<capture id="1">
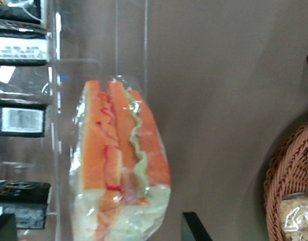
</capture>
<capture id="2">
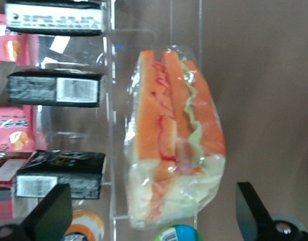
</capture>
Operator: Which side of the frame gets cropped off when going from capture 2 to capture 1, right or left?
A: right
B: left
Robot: B
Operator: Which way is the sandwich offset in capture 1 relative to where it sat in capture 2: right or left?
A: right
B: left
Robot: B
